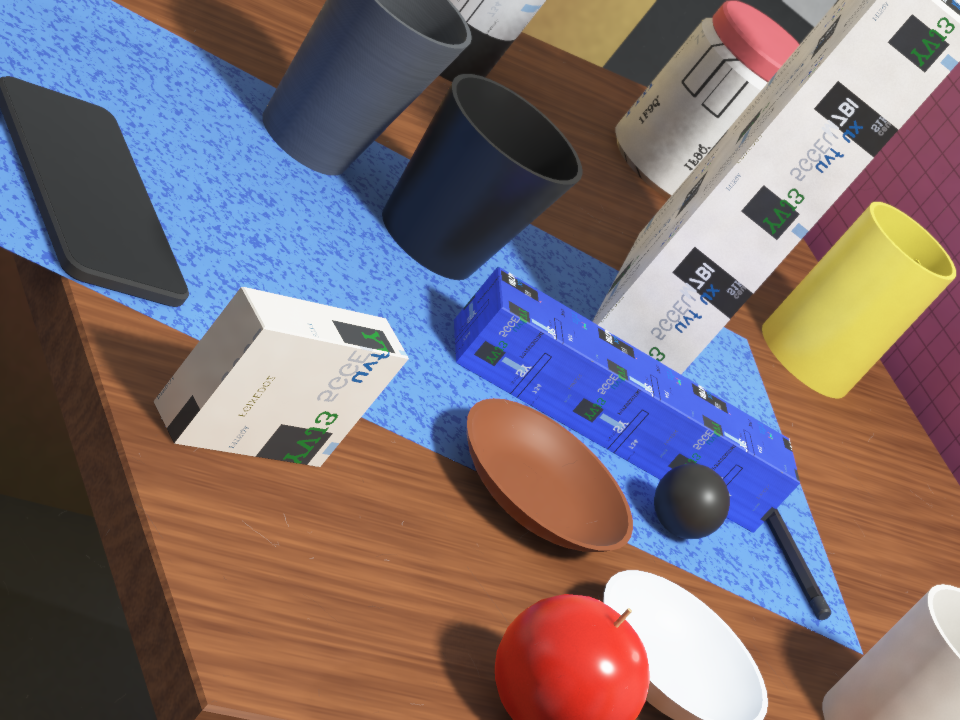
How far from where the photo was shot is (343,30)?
134.2 cm

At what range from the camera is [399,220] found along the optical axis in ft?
4.528

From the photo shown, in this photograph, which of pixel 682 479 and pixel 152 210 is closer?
pixel 152 210

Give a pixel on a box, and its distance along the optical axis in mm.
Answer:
(279, 378), 1099 mm

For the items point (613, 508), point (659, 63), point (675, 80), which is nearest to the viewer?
point (613, 508)

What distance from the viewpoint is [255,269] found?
4.141ft

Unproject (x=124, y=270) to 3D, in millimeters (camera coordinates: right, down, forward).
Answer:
(-164, -41, 1166)

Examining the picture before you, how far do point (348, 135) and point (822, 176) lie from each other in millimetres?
257

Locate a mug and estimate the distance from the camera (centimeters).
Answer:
[858, 300], 156.8 centimeters

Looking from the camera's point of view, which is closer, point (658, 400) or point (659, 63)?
point (658, 400)

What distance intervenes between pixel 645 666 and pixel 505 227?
0.349 m

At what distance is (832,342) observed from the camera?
5.189ft

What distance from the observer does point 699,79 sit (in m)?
1.650

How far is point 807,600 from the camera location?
1.369 meters

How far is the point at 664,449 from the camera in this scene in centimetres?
135.7

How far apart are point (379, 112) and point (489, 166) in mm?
72

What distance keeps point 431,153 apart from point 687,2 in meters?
3.088

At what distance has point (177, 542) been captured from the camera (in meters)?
1.048

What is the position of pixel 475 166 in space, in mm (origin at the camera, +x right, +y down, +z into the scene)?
(-2, -103, 1342)
